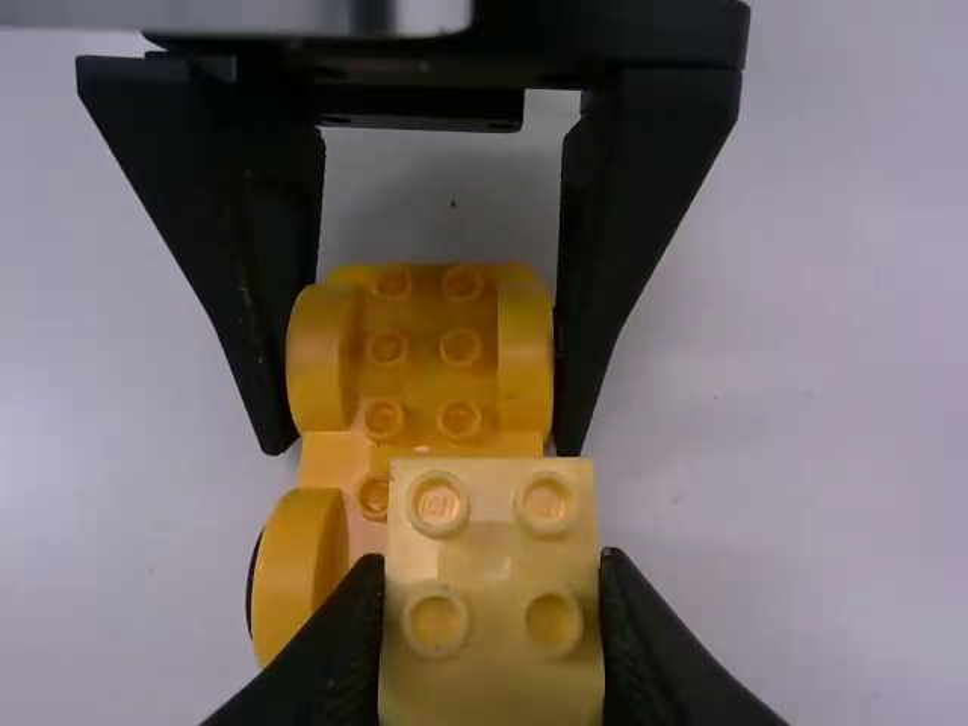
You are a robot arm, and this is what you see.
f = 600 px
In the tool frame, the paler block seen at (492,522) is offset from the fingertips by 0 millimeters to the right, 12 millimeters up and 1 millimeter forward.
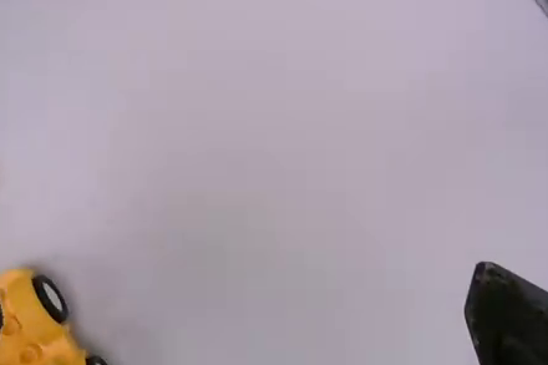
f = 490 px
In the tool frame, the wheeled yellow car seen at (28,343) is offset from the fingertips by 93 millimeters to the left, 120 millimeters down and 85 millimeters forward.
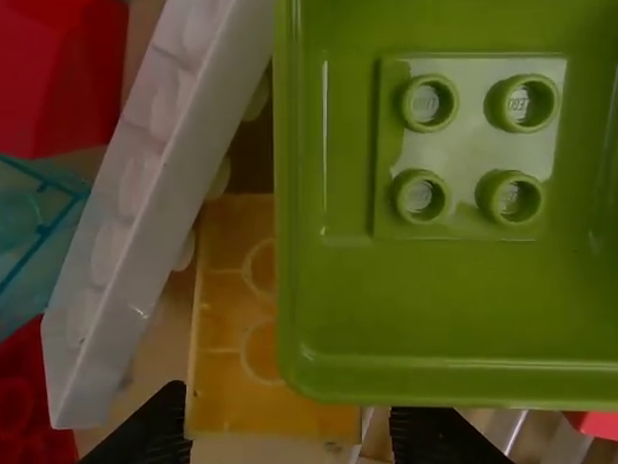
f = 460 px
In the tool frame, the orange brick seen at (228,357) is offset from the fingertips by 12 millimeters to the left, 15 millimeters up and 3 millimeters back.
